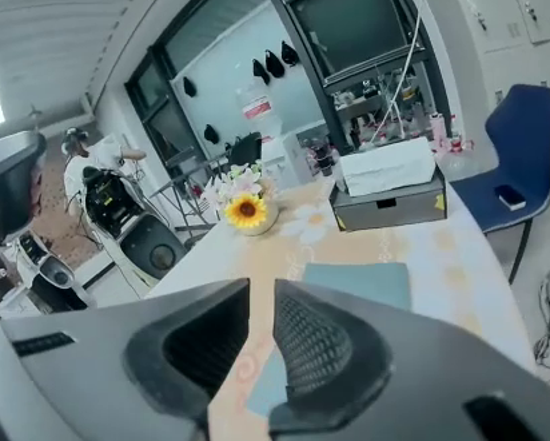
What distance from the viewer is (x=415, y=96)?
4.680 feet

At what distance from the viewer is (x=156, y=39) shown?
1689mm

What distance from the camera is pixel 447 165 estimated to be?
944mm

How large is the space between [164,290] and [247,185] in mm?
359

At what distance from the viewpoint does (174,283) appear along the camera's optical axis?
511 millimetres

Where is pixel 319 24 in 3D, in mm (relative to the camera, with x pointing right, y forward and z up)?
(415, 1224, 1647)

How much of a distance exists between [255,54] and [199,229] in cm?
246.4

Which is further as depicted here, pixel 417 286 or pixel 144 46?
pixel 144 46

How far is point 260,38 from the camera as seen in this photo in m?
1.40

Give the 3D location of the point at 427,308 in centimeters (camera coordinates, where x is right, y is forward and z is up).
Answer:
(18.9, 21.8, -11.5)

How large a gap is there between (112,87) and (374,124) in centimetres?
374.3

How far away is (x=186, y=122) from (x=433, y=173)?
9.006 ft

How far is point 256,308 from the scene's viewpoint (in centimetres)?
34.8

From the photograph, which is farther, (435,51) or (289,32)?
(289,32)

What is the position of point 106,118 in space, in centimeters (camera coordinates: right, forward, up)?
(-298.6, 258.0, 167.8)

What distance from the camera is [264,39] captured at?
4.586 feet

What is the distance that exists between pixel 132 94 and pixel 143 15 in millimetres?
1522

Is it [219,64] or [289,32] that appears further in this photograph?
[219,64]

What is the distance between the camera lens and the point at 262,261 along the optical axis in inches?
17.93

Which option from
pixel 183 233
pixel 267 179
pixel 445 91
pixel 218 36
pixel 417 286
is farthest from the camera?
pixel 183 233

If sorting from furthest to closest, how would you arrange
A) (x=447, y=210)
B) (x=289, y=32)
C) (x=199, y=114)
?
(x=199, y=114) → (x=289, y=32) → (x=447, y=210)

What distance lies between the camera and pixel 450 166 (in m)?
0.94

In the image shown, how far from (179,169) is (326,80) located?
2.63 metres
